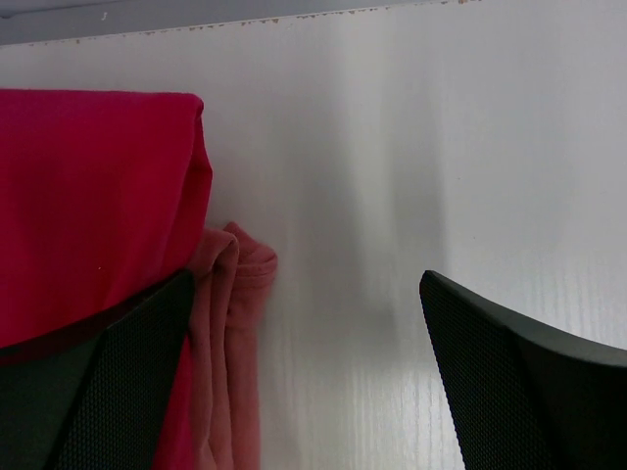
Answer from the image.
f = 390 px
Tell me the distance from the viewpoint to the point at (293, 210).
About 17.4 cm
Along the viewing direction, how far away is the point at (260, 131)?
About 17.5 cm
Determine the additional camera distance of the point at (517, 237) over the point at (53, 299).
About 4.2 cm
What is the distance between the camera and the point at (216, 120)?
About 17.7 cm
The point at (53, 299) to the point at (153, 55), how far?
About 12.2 cm
